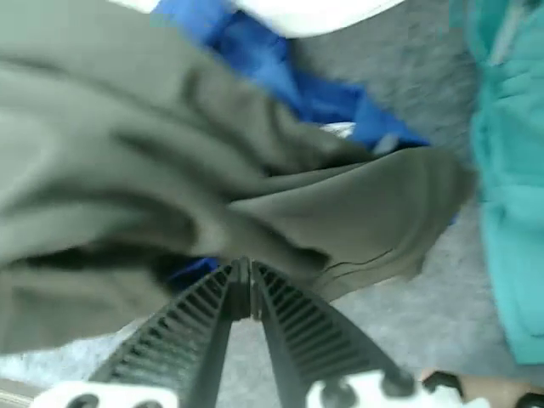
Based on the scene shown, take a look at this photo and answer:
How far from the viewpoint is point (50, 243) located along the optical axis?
107 millimetres

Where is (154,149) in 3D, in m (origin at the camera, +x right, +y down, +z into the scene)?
(-0.040, -0.019, 0.131)

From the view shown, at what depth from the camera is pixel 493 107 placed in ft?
0.630

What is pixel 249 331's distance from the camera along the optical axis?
24.0cm

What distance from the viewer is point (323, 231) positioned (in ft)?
0.515

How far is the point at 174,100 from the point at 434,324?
187 mm

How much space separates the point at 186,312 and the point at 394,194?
99mm

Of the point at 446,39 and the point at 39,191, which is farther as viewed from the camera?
the point at 446,39

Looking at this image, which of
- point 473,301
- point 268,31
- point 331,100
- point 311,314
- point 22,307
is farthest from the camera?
point 473,301

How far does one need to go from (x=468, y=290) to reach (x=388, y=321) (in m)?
0.048

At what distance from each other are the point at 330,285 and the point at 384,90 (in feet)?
0.360

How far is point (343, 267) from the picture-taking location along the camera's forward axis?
209 millimetres

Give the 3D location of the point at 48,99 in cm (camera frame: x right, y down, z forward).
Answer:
(-7.6, -3.6, 13.1)

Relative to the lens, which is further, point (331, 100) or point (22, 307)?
point (331, 100)

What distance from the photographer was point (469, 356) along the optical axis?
8.80 inches

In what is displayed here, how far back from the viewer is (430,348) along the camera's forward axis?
22.5cm

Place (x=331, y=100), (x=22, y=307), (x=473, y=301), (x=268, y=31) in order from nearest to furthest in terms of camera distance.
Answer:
(x=22, y=307), (x=268, y=31), (x=331, y=100), (x=473, y=301)

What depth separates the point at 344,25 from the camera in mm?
179

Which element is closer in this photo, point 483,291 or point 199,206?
point 199,206

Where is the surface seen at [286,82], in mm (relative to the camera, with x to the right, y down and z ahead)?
(7, -54, 170)

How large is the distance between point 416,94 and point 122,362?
0.178 m

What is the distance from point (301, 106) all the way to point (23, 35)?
0.109m

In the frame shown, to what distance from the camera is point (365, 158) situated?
175 millimetres
